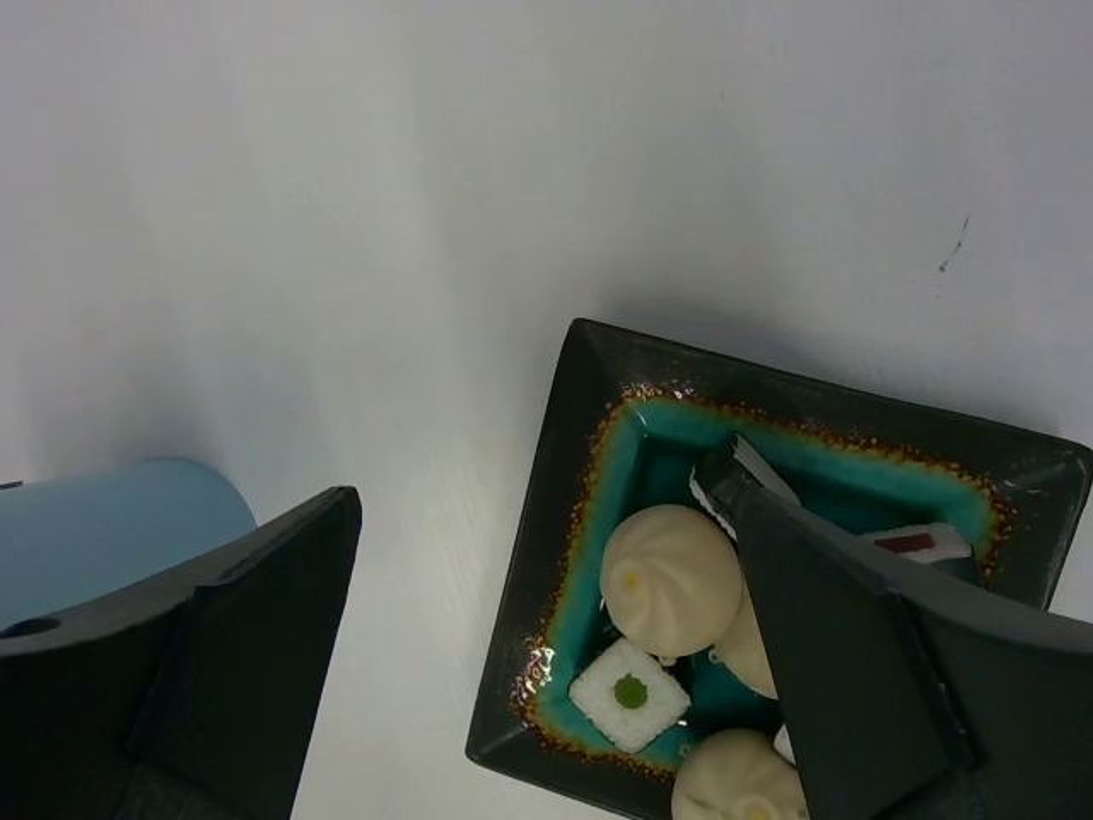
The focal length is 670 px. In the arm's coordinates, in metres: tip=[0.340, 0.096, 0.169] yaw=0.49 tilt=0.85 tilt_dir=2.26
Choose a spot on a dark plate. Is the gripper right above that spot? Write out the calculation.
Dark plate: at (639, 402)
Spot straight below the gripper: (622, 448)
Offset right in the picture ≈ 0.008 m
Offset up in the picture ≈ 0.021 m
Picture right, in the arm's axes = (cos(yaw), sin(yaw)) = (cos(0.49), sin(0.49)) = (0.882, 0.471)
Picture up, in the arm's axes = (-sin(yaw), cos(yaw)) = (-0.471, 0.882)
Move = offset right × picture right + offset up × picture up = 0.008 × (0.882, 0.471) + 0.021 × (-0.471, 0.882) = (-0.003, 0.022) m
New position = tip + move = (0.340, 0.096) + (-0.003, 0.022) = (0.337, 0.118) m
Distance to move = √((-0.003)² + 0.022²) = 0.022 m
Lined up (within 0.02 m)? 0.022 ≥ 0.02, so no
